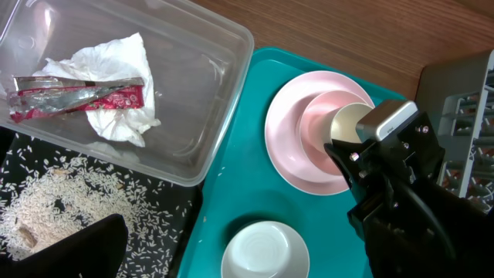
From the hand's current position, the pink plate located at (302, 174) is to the right.
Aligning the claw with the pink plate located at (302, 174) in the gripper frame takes 0.083 m to the right and 0.143 m down.
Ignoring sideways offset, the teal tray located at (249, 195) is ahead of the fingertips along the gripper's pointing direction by 0.231 m.
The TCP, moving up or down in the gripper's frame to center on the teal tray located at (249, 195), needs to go 0.169 m down.
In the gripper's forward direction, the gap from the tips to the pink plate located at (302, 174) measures 0.248 m.
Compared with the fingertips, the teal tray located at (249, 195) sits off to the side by 0.003 m to the right.
